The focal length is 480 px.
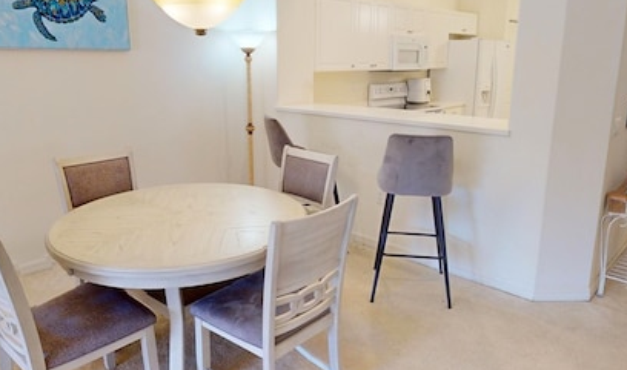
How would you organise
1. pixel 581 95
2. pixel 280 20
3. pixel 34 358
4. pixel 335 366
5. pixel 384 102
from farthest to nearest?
pixel 384 102, pixel 280 20, pixel 581 95, pixel 335 366, pixel 34 358

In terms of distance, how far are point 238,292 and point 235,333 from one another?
21 cm

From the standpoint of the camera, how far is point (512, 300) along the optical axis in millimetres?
2862

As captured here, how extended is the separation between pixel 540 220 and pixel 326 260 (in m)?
1.56

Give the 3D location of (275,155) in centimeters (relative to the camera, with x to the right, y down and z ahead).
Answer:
(-27, -22, 350)

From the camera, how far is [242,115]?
419 cm

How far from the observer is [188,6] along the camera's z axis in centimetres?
208

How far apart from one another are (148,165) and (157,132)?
26 cm

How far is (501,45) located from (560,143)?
3.52 m

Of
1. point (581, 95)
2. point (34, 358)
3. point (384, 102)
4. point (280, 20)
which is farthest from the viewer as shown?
point (384, 102)

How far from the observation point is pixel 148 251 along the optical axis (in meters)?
1.86

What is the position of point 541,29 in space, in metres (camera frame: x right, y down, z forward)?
(1.25, -0.85, 2.51)

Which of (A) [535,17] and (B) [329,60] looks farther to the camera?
(B) [329,60]

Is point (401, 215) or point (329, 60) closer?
point (401, 215)

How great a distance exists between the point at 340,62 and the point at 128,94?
6.32ft

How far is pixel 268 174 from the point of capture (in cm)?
430

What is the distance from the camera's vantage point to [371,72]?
5.37m

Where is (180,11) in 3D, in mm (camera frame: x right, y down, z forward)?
(-585, -771, 2108)

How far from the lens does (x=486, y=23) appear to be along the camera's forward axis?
6.19 metres

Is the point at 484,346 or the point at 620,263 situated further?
the point at 620,263

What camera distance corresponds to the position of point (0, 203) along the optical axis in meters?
3.09

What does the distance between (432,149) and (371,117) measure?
0.82 m

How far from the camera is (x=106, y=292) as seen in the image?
6.73 feet
